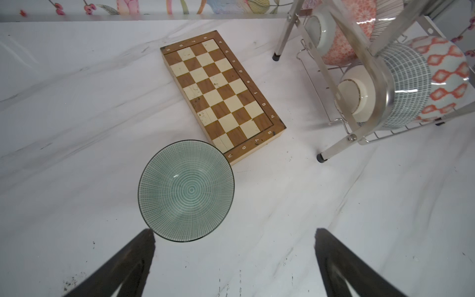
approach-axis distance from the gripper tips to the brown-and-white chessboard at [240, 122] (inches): 8
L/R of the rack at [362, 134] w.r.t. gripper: right
